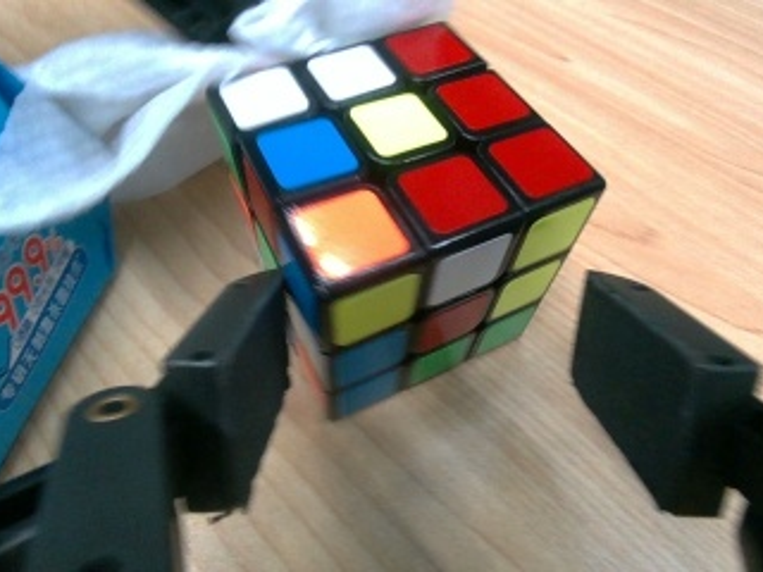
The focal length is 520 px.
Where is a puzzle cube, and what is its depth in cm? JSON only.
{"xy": [418, 194], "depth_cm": 7.9}
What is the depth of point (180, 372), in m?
0.065
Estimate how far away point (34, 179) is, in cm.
10.3
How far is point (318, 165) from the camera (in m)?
0.081
